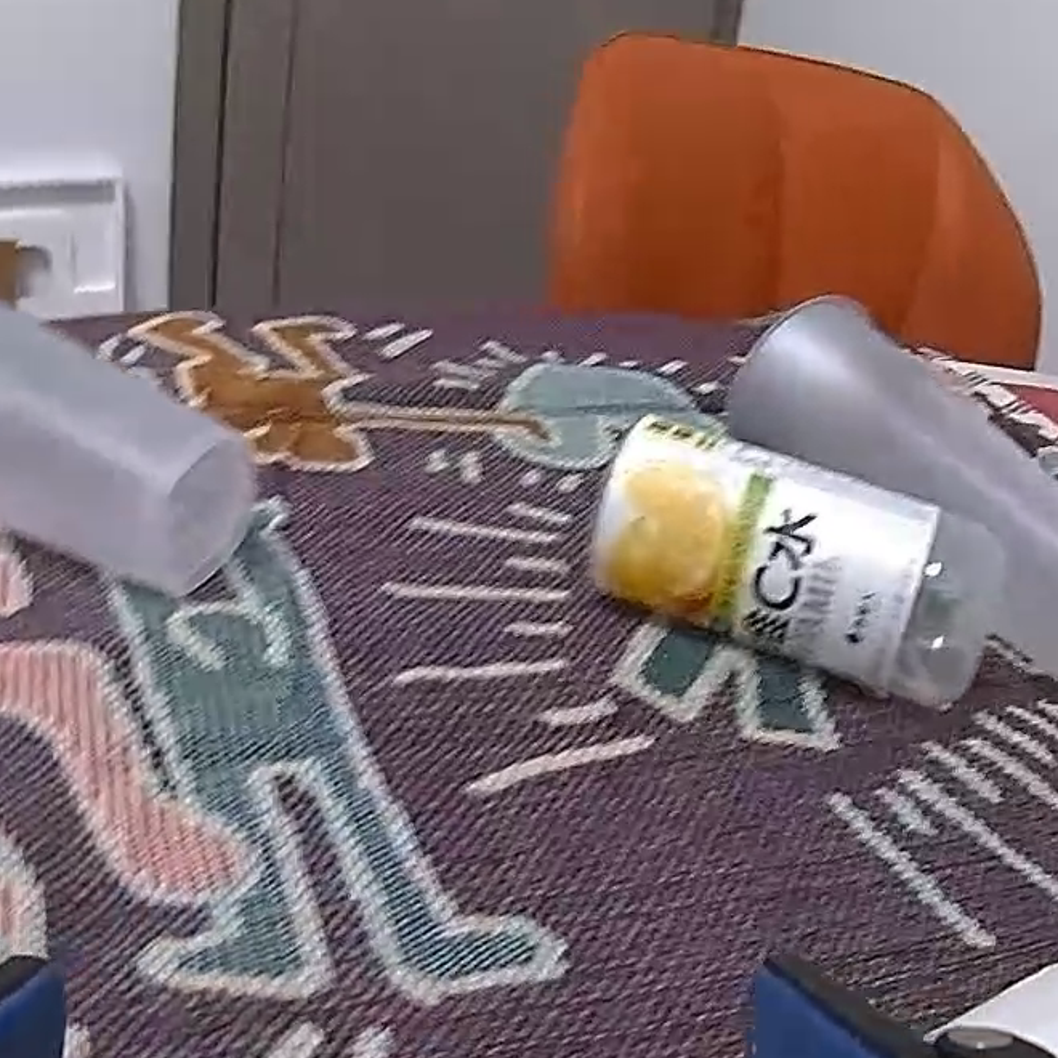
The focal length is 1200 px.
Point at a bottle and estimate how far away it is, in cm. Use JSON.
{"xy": [864, 584], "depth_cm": 33.9}
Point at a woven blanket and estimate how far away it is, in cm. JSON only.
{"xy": [409, 860], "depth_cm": 29.4}
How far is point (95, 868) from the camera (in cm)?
28.1
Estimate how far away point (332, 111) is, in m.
1.610
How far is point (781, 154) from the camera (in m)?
0.889
